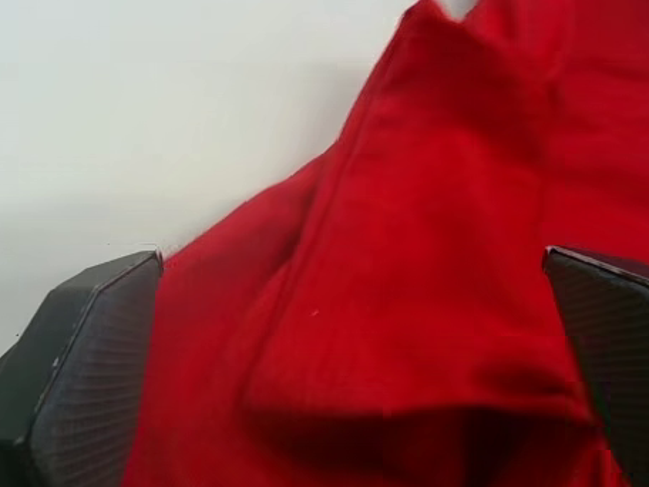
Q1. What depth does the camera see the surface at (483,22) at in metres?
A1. 0.196

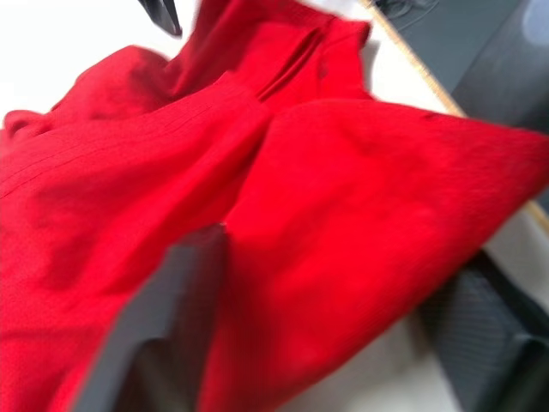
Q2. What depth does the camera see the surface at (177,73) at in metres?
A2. 0.170

